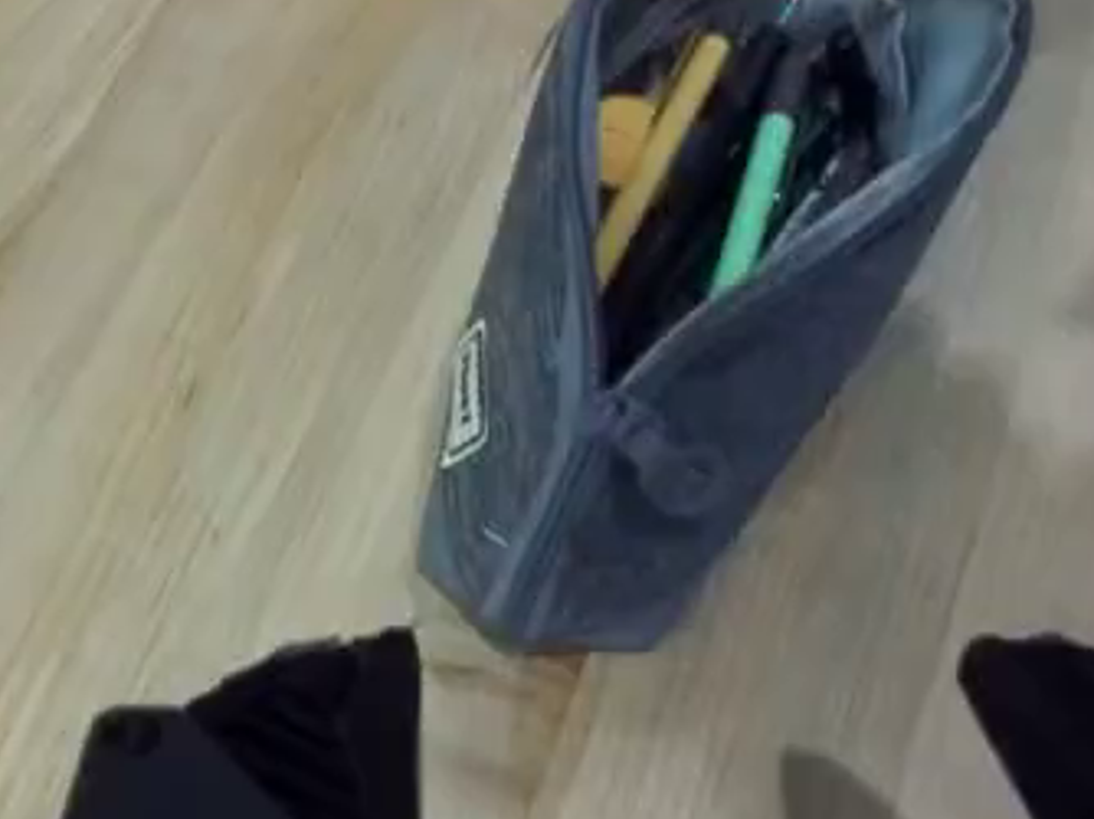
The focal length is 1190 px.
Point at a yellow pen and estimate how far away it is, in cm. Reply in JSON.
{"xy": [663, 135], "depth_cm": 35.1}
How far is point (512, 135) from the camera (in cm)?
40.4
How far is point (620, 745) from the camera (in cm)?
33.3
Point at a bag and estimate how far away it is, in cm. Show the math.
Pixel: (696, 401)
Edge pixels: (515, 171), (855, 362)
Size in pixels = sqrt((855 - 515)**2 + (362 - 171)**2) = 390 px
Actual size ~ 10.2 cm
Depth = focal length * actual size / size in pixels = 1190 * 10.2 / 390 = 31.1 cm
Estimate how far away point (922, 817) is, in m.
0.32
